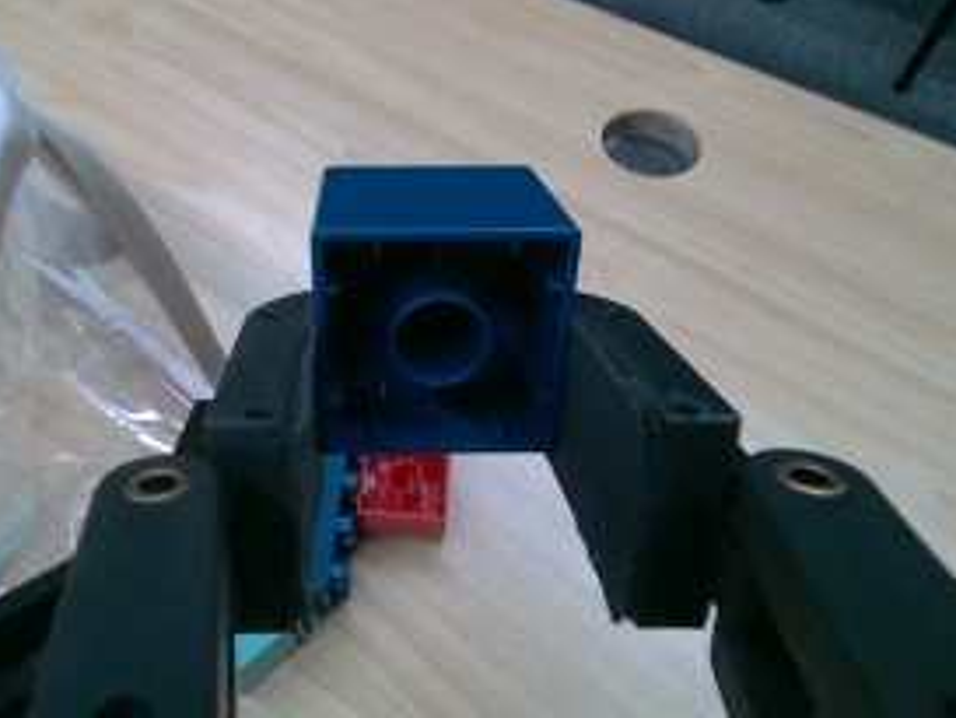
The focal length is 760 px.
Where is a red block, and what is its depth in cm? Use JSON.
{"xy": [407, 495], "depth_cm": 27.0}
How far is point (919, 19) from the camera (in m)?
1.429
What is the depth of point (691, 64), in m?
0.424
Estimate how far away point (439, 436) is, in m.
0.105
